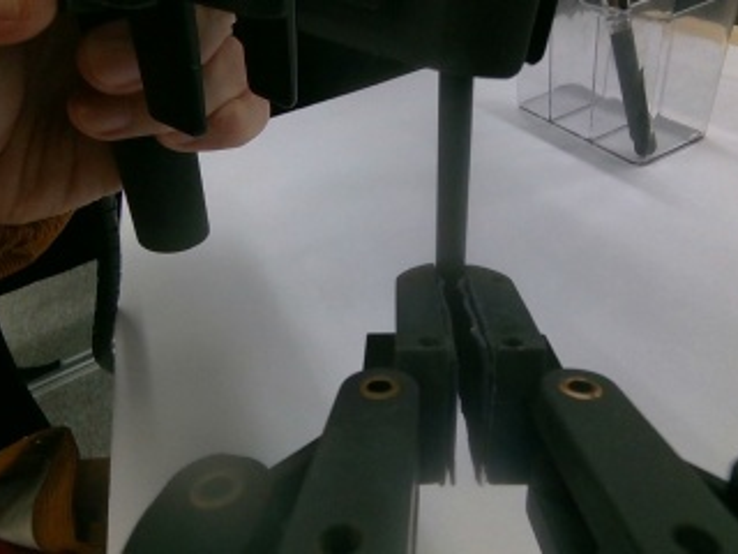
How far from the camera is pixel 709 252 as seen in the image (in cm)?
22.9

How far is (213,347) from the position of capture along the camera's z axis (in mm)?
260

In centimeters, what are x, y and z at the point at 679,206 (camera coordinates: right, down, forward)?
(16.8, -3.8, 25.8)

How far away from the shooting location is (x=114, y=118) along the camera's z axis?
5.22 inches

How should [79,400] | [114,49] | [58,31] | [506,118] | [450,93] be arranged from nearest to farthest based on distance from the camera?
1. [450,93]
2. [114,49]
3. [58,31]
4. [506,118]
5. [79,400]

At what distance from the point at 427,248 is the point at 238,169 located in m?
0.201

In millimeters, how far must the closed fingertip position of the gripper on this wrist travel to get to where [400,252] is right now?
173

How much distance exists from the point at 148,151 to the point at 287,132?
0.303 m

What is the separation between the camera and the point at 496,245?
0.268m

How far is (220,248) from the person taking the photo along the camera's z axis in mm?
328

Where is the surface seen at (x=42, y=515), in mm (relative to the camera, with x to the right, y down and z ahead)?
(-158, 117, 255)

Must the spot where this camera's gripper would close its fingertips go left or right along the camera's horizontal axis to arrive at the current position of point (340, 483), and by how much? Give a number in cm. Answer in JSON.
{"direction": "left", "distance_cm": 2.0}

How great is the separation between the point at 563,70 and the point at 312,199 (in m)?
0.187

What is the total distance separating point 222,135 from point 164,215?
0.112 feet

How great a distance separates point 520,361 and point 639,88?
0.877 feet

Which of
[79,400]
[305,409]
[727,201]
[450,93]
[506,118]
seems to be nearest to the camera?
[450,93]

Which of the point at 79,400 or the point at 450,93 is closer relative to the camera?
the point at 450,93

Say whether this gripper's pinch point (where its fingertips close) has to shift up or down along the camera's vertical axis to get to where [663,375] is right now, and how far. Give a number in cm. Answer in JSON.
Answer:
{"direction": "down", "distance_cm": 3.2}

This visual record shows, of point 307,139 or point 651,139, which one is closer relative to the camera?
point 651,139

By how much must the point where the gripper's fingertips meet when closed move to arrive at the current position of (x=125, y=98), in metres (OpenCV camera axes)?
(-0.079, -0.052, 0.020)

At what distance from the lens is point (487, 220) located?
0.940 ft

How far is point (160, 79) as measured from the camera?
11.0 centimetres

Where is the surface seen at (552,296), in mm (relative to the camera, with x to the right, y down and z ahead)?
(87, 9, 232)

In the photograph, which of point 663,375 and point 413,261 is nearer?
point 663,375

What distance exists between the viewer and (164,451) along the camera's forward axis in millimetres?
218

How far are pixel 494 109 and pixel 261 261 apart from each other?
0.222 m

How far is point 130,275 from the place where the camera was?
0.329m
